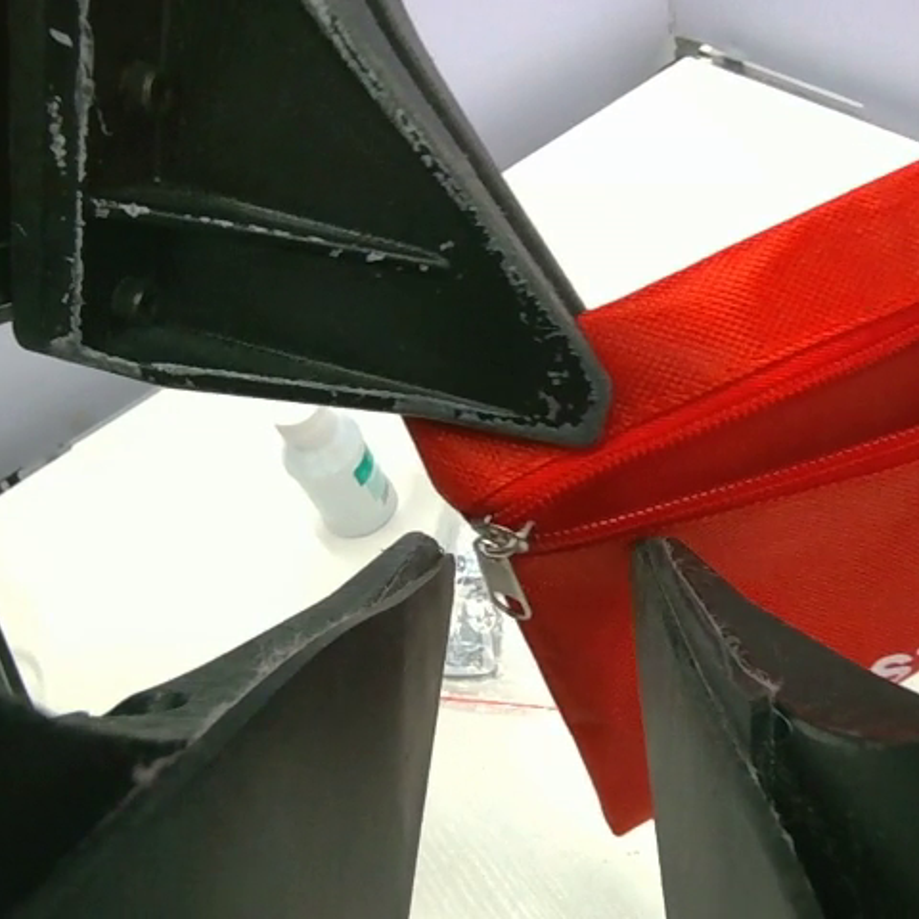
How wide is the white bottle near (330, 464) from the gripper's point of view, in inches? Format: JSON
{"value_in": 1.6}

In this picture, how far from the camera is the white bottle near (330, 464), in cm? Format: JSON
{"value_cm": 43.8}

